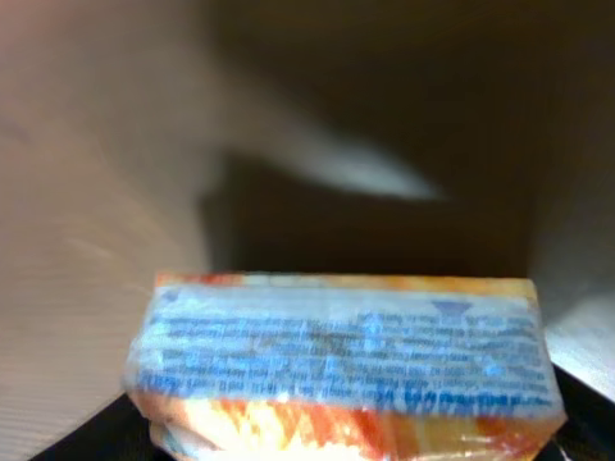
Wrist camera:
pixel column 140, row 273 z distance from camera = 0.11 m.
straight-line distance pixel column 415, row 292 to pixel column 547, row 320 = 0.04 m.
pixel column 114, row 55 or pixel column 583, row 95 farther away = Pixel column 114, row 55.
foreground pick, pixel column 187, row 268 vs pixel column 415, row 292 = Pixel column 415, row 292.
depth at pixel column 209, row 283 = 0.07 m.
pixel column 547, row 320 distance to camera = 0.08 m.
